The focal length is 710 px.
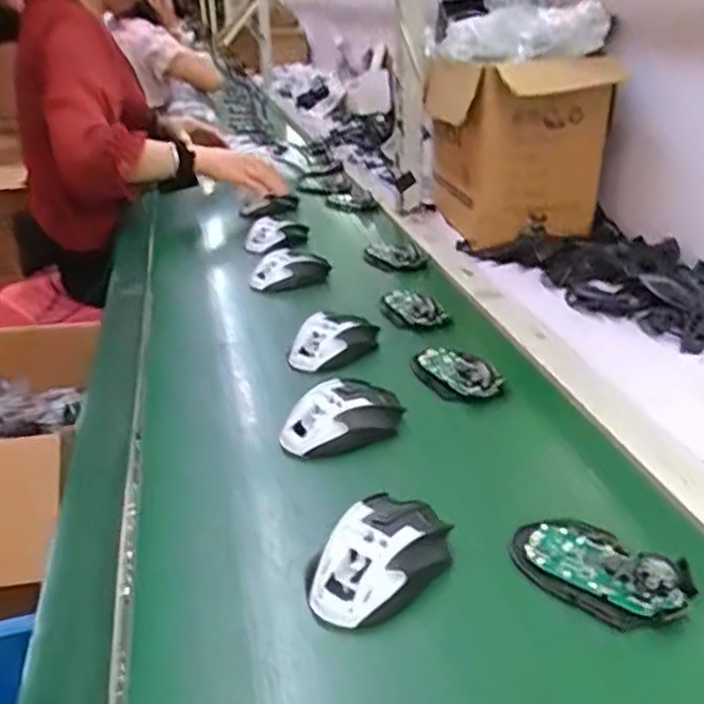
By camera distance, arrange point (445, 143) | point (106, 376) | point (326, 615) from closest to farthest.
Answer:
point (326, 615) < point (106, 376) < point (445, 143)

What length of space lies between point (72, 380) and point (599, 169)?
0.89 metres

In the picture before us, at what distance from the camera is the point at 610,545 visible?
48.8cm

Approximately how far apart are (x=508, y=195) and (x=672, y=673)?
0.68 meters

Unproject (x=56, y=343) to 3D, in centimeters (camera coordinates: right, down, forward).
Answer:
(-49.0, -1.4, 117.5)

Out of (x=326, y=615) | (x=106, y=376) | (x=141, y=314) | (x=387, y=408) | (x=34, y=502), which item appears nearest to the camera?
(x=326, y=615)

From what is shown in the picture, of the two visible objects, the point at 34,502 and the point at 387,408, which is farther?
the point at 34,502

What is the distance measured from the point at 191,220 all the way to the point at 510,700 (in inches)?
33.96

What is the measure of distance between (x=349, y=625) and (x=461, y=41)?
860mm

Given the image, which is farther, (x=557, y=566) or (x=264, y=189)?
(x=264, y=189)

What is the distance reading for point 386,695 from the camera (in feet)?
1.88

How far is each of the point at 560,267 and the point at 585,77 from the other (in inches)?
10.23

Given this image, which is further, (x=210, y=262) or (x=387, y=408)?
(x=210, y=262)

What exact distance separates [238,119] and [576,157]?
1519 millimetres

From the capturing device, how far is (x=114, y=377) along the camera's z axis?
79.8 cm

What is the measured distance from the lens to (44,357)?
1170 millimetres

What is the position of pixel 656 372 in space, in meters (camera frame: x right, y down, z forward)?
(0.311, 0.021, 0.723)

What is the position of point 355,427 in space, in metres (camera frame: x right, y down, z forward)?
(0.003, 0.066, 0.615)

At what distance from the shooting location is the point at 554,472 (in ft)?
2.76

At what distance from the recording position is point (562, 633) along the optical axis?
0.58 m

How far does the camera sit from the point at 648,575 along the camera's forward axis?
45.0 centimetres

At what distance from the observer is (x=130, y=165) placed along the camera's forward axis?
1169 mm

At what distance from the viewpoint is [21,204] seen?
1.80 m
